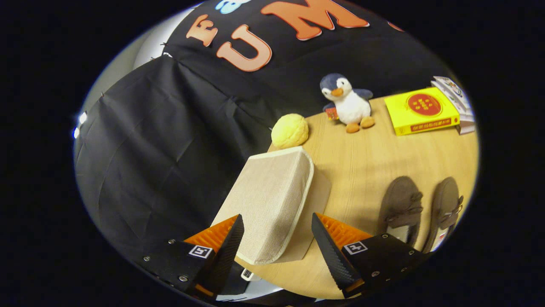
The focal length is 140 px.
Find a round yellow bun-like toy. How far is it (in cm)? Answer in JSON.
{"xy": [290, 130], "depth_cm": 49.5}
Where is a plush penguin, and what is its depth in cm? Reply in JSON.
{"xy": [347, 102], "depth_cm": 36.3}
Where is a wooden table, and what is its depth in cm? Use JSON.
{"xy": [366, 162], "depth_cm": 32.5}
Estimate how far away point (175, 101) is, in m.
0.674
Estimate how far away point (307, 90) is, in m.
0.630
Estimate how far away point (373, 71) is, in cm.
35.1
